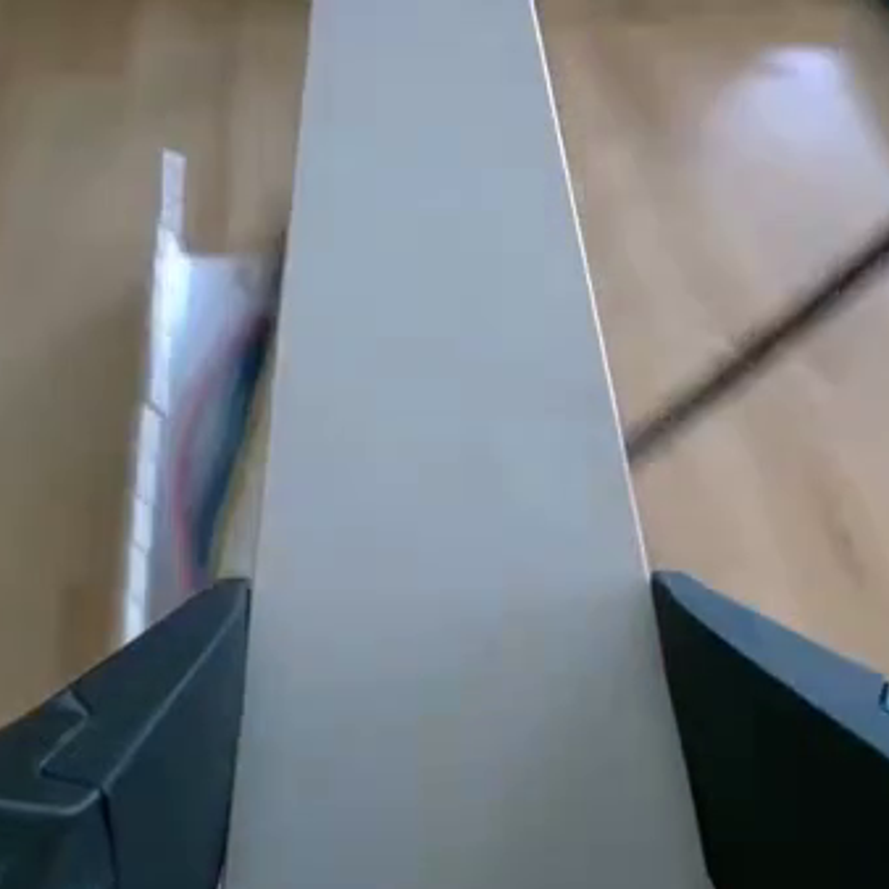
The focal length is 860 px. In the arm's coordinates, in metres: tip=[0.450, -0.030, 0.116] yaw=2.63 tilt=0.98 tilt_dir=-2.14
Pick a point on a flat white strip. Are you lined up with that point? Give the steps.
Flat white strip: at (443, 474)
Going straight down, the gripper lands at: (459, 621)
Offset right in the picture ≈ -0.003 m
Offset up in the picture ≈ 0.014 m
Picture right, in the arm's axes = (cos(yaw), sin(yaw)) = (cos(2.63), sin(2.63)) = (-0.872, 0.490)
Picture up, in the arm's axes = (-sin(yaw), cos(yaw)) = (-0.490, -0.872)
Move = offset right × picture right + offset up × picture up = -0.003 × (-0.872, 0.490) + 0.014 × (-0.490, -0.872) = (-0.004, -0.014) m
Target = tip + move = (0.450, -0.030) + (-0.004, -0.014) = (0.446, -0.044) m
Distance to move = √((-0.004)² + (-0.014)²) = 0.015 m
Lined up (within 0.02 m)? 0.015 < 0.02, so yes
